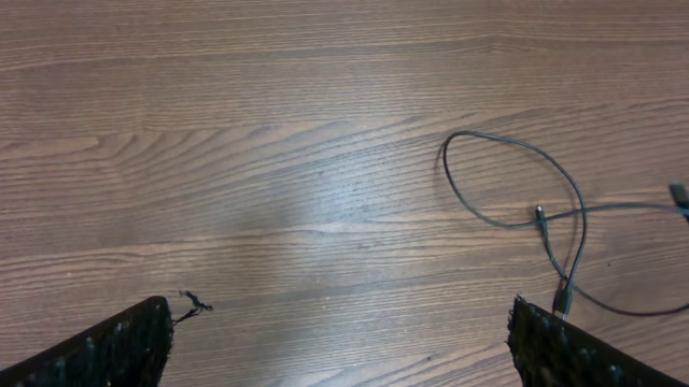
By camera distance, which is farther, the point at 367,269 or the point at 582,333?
the point at 367,269

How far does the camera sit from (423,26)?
0.449 meters

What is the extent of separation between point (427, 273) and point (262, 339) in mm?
203

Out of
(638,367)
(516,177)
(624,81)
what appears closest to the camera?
(638,367)

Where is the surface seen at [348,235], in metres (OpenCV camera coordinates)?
(0.003, 0.049, 0.408)

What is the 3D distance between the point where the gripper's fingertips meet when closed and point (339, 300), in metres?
0.316

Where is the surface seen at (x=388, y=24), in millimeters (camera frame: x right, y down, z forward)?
(54, -216, 443)

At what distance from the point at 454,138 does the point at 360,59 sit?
15.3 centimetres

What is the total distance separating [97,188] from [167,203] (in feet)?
0.249

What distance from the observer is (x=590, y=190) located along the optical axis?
0.453 meters

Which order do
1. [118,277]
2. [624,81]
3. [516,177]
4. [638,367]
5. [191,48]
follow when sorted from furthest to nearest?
[624,81] > [516,177] > [191,48] > [118,277] > [638,367]

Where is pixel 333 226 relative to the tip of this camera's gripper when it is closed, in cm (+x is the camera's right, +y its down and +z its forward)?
(-1.4, 0.4, 31.2)

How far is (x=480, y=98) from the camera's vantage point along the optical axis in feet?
1.468

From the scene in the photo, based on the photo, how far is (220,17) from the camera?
417 mm

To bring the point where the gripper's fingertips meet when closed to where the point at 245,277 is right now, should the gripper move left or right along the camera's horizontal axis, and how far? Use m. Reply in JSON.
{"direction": "left", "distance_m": 0.110}

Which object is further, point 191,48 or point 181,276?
point 191,48

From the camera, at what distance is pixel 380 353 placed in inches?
15.69

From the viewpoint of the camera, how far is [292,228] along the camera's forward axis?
15.78 inches

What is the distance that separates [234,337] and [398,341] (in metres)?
0.185

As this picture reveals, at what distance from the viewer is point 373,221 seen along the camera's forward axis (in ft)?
1.355

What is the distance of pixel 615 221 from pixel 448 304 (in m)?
0.252

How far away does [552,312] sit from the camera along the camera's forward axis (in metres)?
0.430

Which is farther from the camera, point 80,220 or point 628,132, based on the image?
point 628,132

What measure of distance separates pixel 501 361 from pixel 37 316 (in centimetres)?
51.4

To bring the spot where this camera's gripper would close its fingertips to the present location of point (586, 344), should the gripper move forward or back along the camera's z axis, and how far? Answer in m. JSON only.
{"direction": "back", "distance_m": 0.026}

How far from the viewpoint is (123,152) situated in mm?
387

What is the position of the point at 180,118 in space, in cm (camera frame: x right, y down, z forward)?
(-18.9, -8.6, 39.9)
